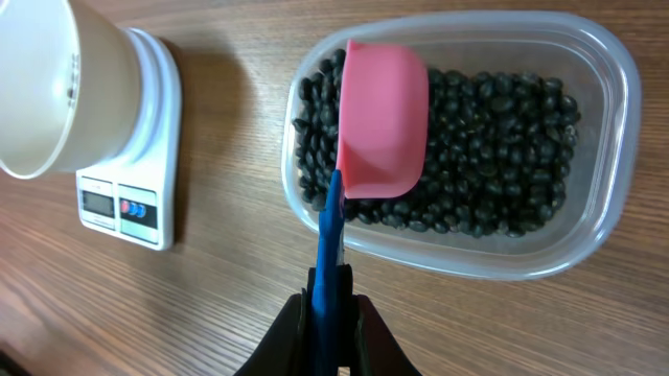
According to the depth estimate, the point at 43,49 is 33.8 cm from the camera.
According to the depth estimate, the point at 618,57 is 12.8 cm from the camera.
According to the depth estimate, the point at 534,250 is 15.2 cm from the camera.
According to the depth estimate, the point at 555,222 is 16.9 cm from the camera.
